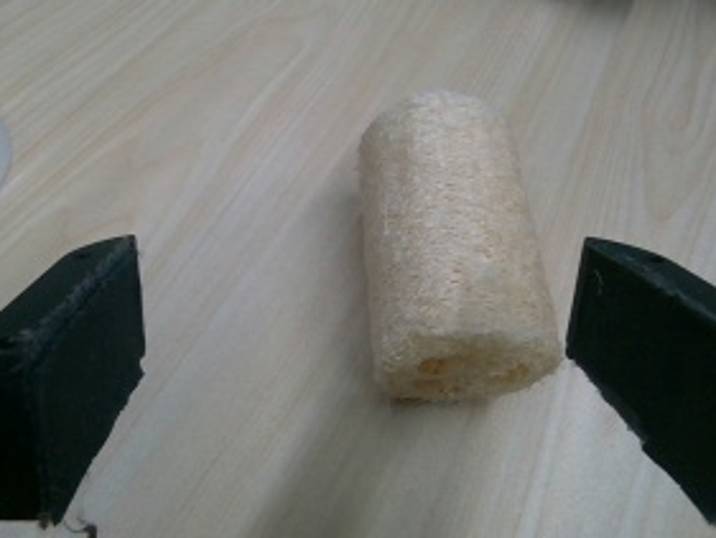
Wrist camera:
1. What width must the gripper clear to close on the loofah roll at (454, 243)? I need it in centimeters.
Somewhere near 4.8 cm.
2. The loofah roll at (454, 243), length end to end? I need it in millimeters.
around 89 mm
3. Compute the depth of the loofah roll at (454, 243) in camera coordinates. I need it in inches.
Somewhere near 5.5 in.
